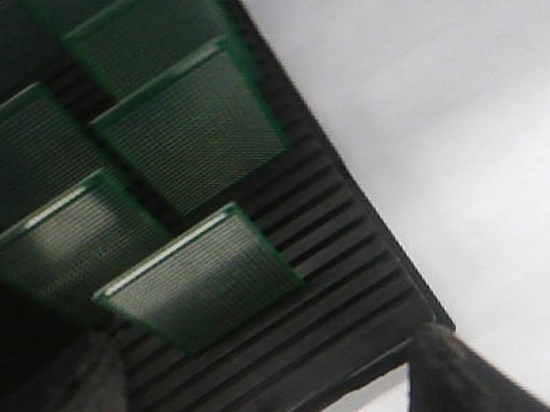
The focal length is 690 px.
### What depth would a depth sensor at the camera report for the spot at pixel x=237, y=409?
Roughly 11.2 inches.

### Work out how far the spot at pixel x=80, y=245 is from the camera's viewpoint.
Roughly 10.2 inches.

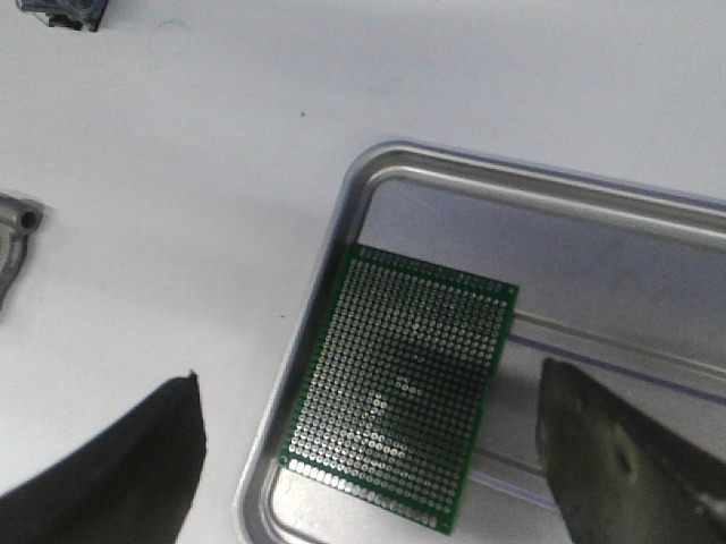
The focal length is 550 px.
### What depth would a depth sensor at the camera report for the spot at pixel x=209, y=234?
Roughly 8.1 inches.

### Work out how far the spot at pixel x=378, y=16 is from the camera's viewpoint.
Roughly 8.6 inches.

